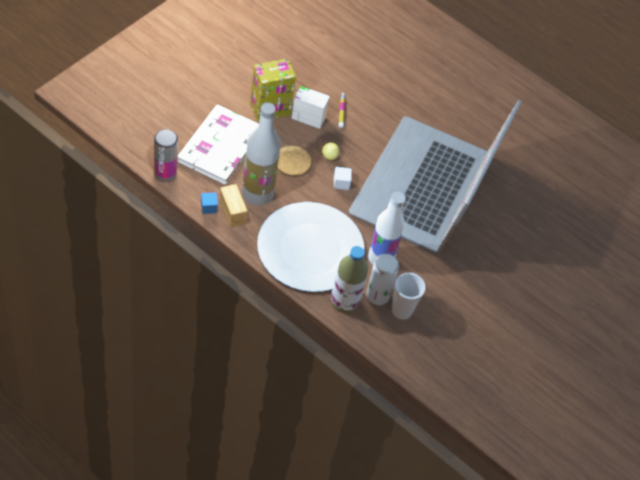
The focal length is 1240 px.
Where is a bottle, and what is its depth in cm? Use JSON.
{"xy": [261, 159], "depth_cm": 274.6}
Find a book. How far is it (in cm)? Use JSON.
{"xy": [218, 144], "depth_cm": 295.1}
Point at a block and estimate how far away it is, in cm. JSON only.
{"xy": [342, 178], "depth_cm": 291.5}
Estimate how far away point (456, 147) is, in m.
3.040
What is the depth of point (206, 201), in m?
2.834
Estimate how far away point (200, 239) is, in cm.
384.4
